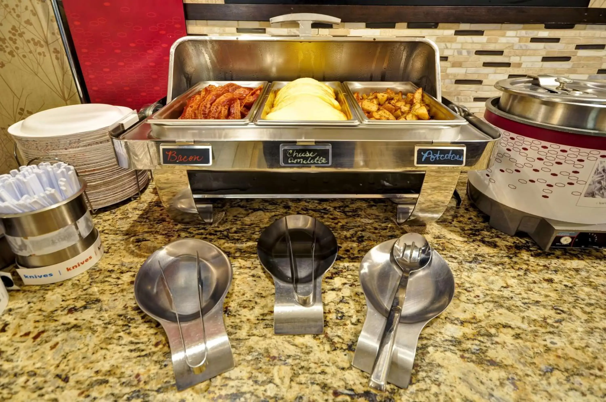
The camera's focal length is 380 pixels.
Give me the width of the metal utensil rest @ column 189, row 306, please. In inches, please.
4.0 inches

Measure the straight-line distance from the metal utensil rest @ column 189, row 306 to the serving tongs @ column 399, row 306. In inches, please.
10.5 inches

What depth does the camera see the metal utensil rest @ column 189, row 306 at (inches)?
19.1 inches

